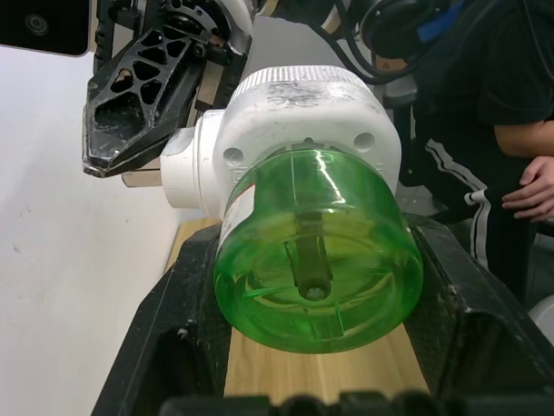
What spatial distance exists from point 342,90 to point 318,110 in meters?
0.010

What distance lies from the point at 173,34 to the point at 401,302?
12.3 cm

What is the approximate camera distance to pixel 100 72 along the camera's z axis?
11.0cm

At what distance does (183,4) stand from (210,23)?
12mm

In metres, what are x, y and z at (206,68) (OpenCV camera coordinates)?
(-0.029, -0.057, 0.146)

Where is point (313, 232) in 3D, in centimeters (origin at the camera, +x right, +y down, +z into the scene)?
(0.6, 0.4, 6.3)

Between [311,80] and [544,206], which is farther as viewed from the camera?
[544,206]

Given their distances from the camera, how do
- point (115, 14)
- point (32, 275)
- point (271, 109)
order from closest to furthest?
point (271, 109) → point (115, 14) → point (32, 275)

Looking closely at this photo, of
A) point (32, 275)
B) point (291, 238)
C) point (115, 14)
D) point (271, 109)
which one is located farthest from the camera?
point (32, 275)

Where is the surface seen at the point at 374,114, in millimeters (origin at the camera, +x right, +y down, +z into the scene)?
(23, -22, 86)

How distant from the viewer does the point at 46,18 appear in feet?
0.457

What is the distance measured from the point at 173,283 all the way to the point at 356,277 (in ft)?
0.115

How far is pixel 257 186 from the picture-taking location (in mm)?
75

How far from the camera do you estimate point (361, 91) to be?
90mm

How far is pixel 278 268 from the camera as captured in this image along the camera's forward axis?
6.8 centimetres

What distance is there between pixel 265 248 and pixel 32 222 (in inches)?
12.95

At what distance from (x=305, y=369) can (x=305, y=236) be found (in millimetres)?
293

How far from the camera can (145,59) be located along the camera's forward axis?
0.384ft

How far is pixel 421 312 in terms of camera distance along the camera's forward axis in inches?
2.89

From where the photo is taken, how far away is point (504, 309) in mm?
60

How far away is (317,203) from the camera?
0.063 m

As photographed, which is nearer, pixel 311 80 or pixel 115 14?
pixel 311 80
